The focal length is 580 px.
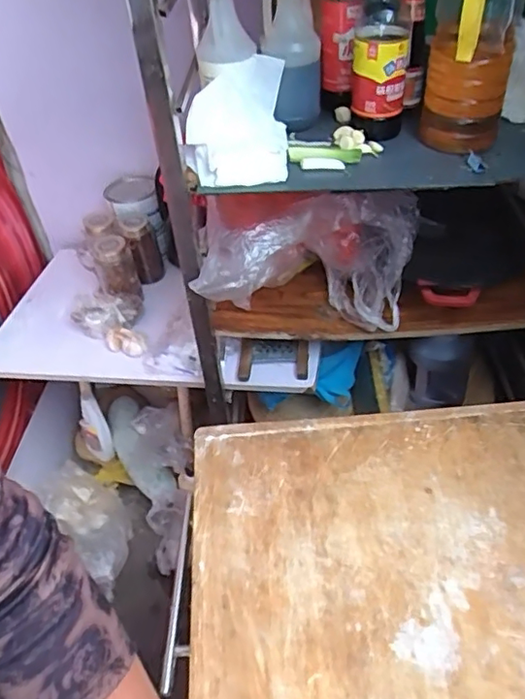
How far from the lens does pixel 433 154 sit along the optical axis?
797 millimetres

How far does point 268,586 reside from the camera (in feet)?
1.766

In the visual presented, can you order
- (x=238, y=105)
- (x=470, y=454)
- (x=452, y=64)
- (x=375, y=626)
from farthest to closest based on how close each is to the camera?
(x=238, y=105), (x=452, y=64), (x=470, y=454), (x=375, y=626)

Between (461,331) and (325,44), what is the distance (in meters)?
0.528

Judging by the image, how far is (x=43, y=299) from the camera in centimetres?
130.1

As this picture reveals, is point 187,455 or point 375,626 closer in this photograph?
point 375,626

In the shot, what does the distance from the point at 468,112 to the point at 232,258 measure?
370 mm

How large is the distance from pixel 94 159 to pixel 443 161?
87.7cm

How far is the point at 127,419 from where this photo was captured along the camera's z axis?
141.8 centimetres

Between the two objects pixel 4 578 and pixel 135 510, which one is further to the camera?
pixel 135 510

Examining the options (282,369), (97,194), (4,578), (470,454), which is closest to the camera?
(4,578)

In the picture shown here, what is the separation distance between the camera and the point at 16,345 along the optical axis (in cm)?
122.8

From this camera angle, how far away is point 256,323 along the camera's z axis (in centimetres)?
105.2

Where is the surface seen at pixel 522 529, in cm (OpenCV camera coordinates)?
(25.7, 17.8, 55.8)

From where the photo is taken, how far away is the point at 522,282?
1.016 m

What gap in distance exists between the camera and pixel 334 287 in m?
1.064

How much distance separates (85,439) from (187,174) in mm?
878

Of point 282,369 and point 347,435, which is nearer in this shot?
point 347,435

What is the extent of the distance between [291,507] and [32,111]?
112.1cm

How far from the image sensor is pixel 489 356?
122.5 centimetres

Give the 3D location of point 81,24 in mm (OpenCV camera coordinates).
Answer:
(-347, -624, 1110)

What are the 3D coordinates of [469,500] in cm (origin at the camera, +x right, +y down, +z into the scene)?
(21.4, 15.6, 58.6)

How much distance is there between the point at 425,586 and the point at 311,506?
131mm
